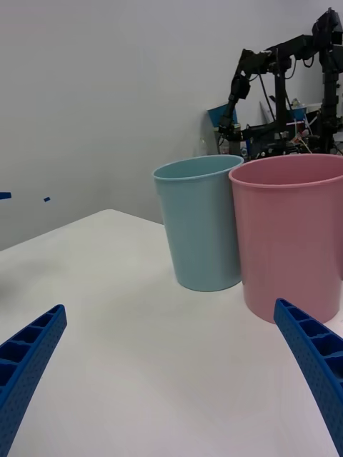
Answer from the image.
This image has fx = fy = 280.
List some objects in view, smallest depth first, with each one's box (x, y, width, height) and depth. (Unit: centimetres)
pink plastic bin: [229, 154, 114, 168], 33.2 cm
light blue plastic bin: [153, 155, 90, 136], 44.0 cm

